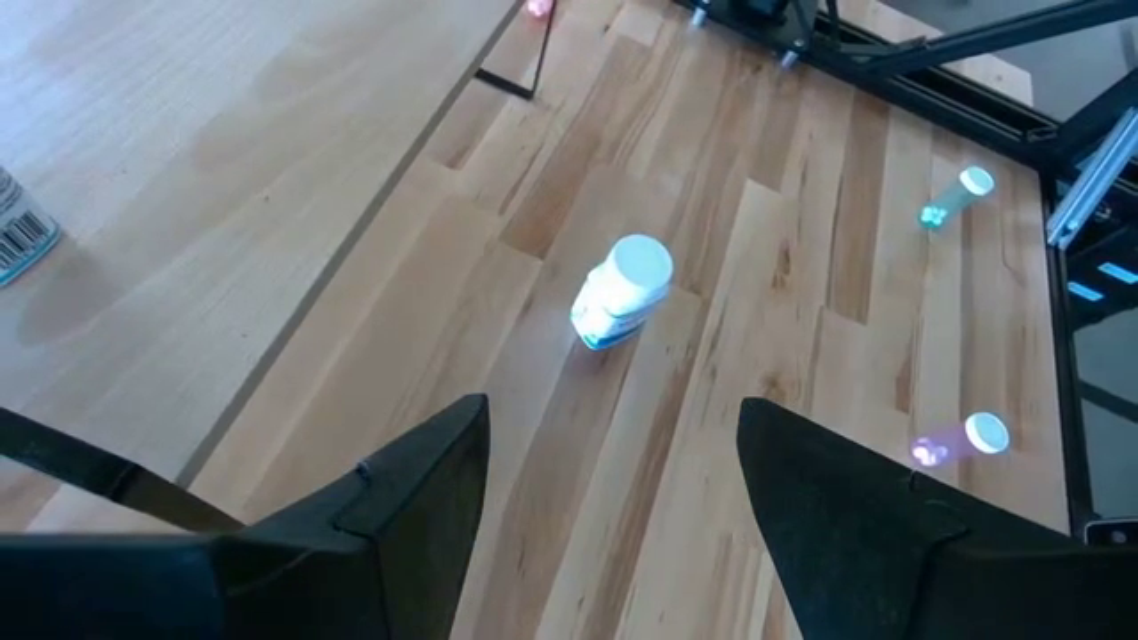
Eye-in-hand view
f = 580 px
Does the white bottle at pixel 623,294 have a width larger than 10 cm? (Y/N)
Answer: N
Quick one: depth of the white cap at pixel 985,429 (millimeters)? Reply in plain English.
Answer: From the viewpoint of this photo, the white cap at pixel 985,429 is 380 mm away.
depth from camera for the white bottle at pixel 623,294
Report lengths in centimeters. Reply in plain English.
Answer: The white bottle at pixel 623,294 is at a depth of 34.7 cm.
